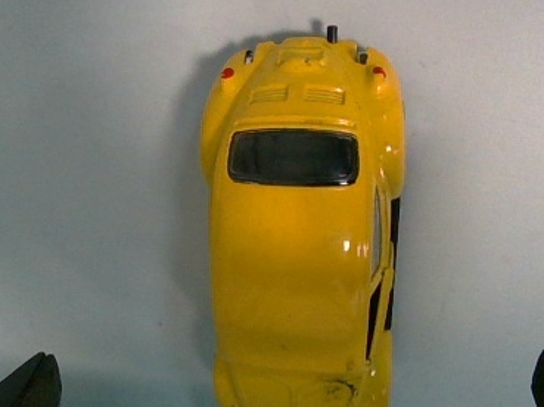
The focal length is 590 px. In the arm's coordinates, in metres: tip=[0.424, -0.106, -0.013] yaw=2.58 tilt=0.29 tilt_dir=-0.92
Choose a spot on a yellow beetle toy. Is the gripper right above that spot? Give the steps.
Yellow beetle toy: at (307, 242)
Going straight down, the gripper lands at: (301, 310)
Offset right in the picture ≈ 0.000 m
Offset up in the picture ≈ 0.014 m
Picture right, in the arm's axes = (cos(yaw), sin(yaw)) = (cos(2.58), sin(2.58)) = (-0.846, 0.533)
Picture up, in the arm's axes = (-sin(yaw), cos(yaw)) = (-0.533, -0.846)
Move = offset right * picture right + offset up * picture up = 0.000 * (-0.846, 0.533) + 0.014 * (-0.533, -0.846) = (-0.007, -0.012) m
New position = tip + move = (0.424, -0.106) + (-0.007, -0.012) = (0.417, -0.118) m
Length of the move = sqrt((-0.007)^2 + (-0.012)^2) = 0.014 m
Lined up (within 0.02 m)? 0.014 < 0.02, so yes
